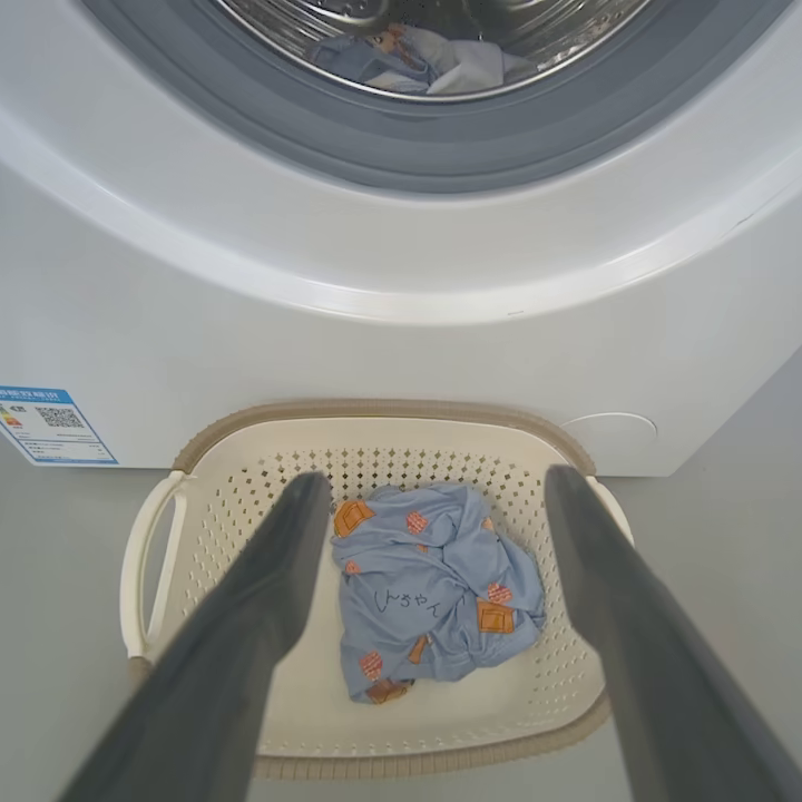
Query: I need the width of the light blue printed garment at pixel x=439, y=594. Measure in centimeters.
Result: 15.0 centimeters
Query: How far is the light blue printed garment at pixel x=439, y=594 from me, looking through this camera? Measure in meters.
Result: 0.416 meters
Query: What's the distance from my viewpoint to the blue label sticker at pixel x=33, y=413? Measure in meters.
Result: 0.383 meters
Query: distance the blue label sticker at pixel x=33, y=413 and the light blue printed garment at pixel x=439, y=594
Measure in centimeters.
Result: 32.1 centimeters
